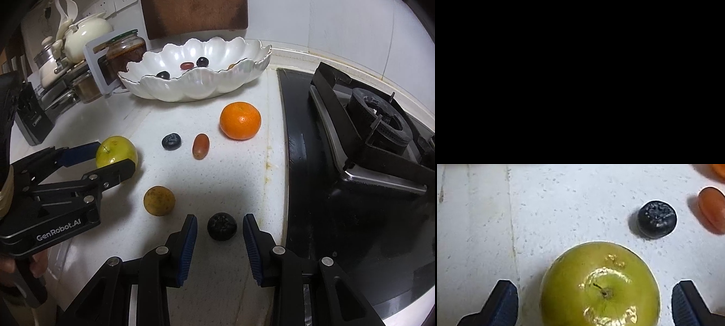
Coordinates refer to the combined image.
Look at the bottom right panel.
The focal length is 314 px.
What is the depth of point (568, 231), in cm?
17.7
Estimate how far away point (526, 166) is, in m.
0.214
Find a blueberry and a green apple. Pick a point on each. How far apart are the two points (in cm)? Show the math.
Blueberry: at (657, 220), depth ≈ 16.5 cm
Green apple: at (601, 308), depth ≈ 10.3 cm
Gap in the image plane ≈ 4.1 cm
Depth gap = 16.5 − 10.3 = 6.2 cm
Distance = √(gap in the image plane² + depth gap²) = √(4.1² + 6.2²) = 7.4 cm
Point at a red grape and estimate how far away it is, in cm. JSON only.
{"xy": [716, 210], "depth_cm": 16.9}
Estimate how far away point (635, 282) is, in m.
0.111
